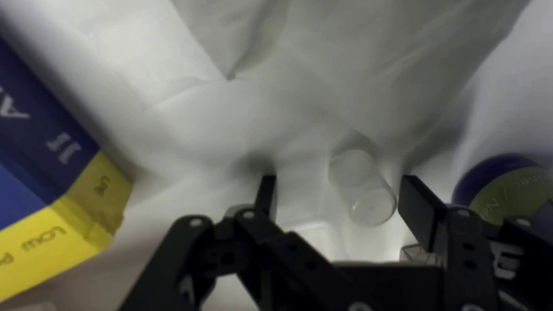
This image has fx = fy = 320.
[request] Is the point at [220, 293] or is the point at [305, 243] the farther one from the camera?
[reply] The point at [220, 293]
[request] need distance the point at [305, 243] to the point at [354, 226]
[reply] Roughly 3.8 inches
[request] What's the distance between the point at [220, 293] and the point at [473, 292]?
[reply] Roughly 6.2 inches
